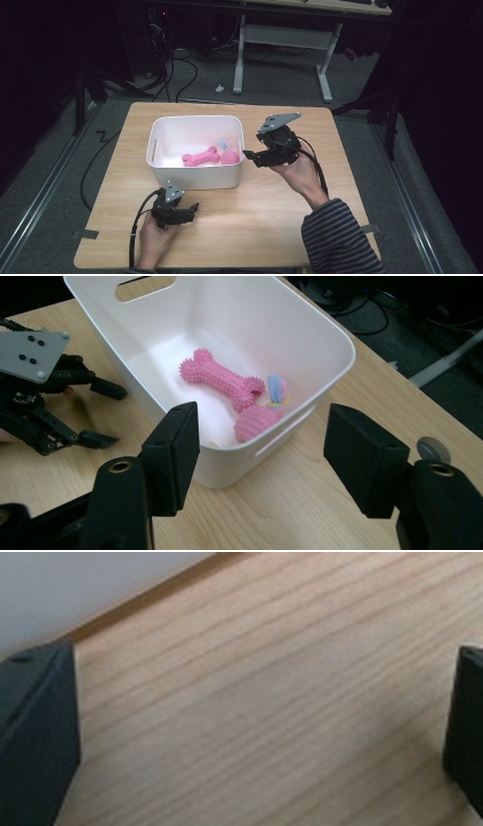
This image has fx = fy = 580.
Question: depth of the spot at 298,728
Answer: 4.3 inches

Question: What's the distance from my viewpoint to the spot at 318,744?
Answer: 4.2 inches

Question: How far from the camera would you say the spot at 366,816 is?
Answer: 4.0 inches

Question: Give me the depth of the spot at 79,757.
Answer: 4.0 inches

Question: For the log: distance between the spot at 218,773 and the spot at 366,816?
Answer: 1.0 inches

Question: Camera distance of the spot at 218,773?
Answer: 4.1 inches

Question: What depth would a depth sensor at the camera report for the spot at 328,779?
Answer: 4.1 inches

